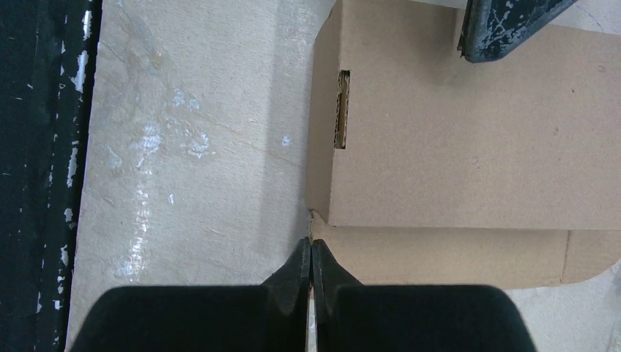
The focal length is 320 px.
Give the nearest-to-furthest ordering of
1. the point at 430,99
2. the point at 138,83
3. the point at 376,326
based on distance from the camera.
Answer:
1. the point at 376,326
2. the point at 430,99
3. the point at 138,83

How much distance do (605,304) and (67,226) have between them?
0.349m

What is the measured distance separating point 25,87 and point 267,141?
0.113 metres

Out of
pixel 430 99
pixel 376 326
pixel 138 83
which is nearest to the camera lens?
pixel 376 326

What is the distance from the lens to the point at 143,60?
0.510 ft

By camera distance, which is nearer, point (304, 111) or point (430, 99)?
point (430, 99)

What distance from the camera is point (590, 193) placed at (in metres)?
0.148

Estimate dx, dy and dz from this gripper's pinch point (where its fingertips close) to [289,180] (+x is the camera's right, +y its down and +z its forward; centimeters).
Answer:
(-1.3, -2.6, 2.7)

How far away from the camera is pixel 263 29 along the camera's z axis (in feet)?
0.537

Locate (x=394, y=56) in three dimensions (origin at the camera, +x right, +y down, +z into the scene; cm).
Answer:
(3.0, -4.9, 12.4)

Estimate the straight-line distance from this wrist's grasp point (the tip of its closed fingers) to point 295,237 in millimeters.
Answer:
34

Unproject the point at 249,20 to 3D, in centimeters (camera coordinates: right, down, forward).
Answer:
(-3.4, -8.2, 16.2)

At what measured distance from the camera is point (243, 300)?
1.33 inches

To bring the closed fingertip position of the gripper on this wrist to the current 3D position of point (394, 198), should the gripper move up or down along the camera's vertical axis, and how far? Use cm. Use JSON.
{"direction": "up", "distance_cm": 1.9}

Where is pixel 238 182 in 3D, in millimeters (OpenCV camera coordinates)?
(-42, 1, 171)

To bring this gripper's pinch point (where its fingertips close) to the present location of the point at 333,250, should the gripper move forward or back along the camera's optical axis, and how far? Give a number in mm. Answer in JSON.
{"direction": "forward", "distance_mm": 30}

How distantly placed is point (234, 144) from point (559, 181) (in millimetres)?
158

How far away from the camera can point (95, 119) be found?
0.155 m

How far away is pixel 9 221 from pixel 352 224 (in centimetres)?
16.3

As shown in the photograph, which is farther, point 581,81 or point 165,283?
point 165,283

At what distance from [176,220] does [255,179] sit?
47mm

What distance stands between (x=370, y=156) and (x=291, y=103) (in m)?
0.065

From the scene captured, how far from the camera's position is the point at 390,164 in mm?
128

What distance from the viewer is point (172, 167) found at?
6.46 inches

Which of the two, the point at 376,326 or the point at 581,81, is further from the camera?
the point at 581,81

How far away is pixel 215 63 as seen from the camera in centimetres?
16.2

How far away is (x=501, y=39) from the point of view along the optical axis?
0.101 m
